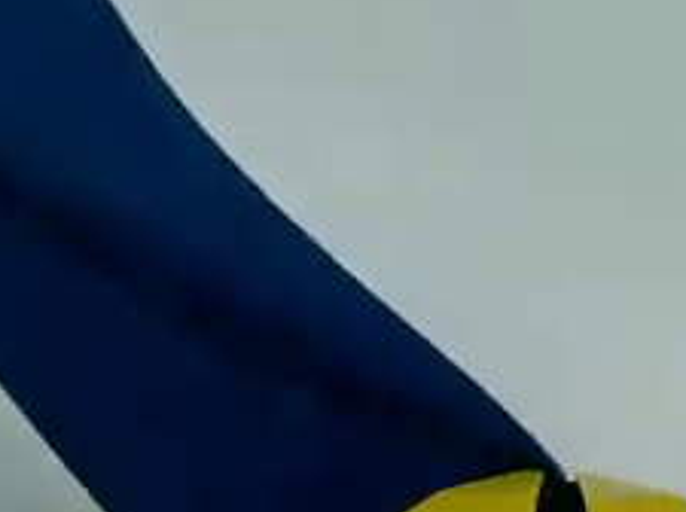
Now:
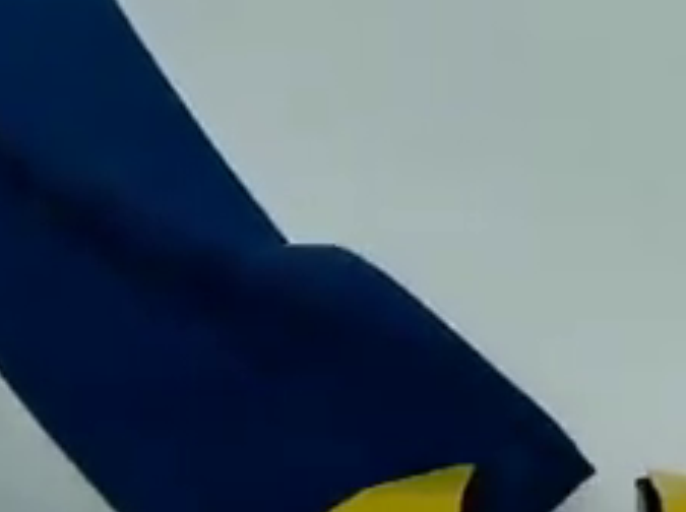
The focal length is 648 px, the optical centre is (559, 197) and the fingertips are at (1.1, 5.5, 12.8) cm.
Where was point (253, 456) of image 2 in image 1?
[260, 461]
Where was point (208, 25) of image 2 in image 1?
[195, 9]
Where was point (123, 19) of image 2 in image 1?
[111, 10]
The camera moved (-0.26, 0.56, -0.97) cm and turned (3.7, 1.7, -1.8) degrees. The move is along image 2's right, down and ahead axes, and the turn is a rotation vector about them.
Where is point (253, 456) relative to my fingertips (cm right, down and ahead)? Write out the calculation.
Match in image 1: (260, 461)
Lens distortion: noticeable, but triangulation still works here
Without the rotation = (260, 461) rotated by (-3.7, -1.7, 1.8) degrees = (218, 505)
Parallax in y = 505 - 456 = 49 px
Pixels from centre = 505 - 197 = 308 px
Depth = (focal length * move down - pixels from centre * move ahead) / parallax = (648 * 0.56 - 308 * (-0.97)) / 49 = (362.88 - (-298.76)) / 49 = 661.64 / 49 = 13.5 cm
Right of the camera ~ -7.4 cm
Down from the camera ~ 6.3 cm
Offset = (right, down, depth) - fingertips = (-7.4, 6.3, 13.5) - (1.1, 5.5, 12.8) = (-8.5, 0.8, 0.7) cm
Is that point where the fingertips would close? no
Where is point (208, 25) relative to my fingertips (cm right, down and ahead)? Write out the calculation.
Match in image 1: (195, 9)
Lens distortion: too large to triangulate
Depth by eye ~ 19.2 cm
Right of the camera ~ -12.0 cm
Down from the camera ~ -5.9 cm
Offset = (right, down, depth) - fingertips = (-12.0, -5.9, 19.2) - (1.1, 5.5, 12.8) = (-13.1, -11.4, 6.4) cm
Is that point where the fingertips would close? no
